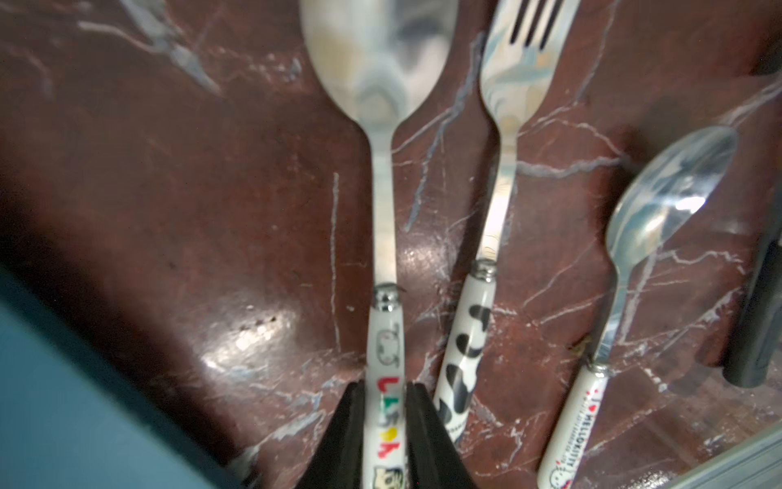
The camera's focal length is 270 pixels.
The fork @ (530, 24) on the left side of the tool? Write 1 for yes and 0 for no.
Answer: 0
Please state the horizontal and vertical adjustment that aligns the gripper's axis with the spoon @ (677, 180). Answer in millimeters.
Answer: 91 right, 65 up
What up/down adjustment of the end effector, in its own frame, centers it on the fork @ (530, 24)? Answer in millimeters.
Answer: 104 up
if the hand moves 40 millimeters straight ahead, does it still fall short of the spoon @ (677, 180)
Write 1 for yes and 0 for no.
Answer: 0
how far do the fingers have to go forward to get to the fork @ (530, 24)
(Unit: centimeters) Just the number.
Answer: 2.9
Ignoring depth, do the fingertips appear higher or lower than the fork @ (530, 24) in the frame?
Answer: lower
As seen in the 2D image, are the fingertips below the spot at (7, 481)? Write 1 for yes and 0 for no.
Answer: 0
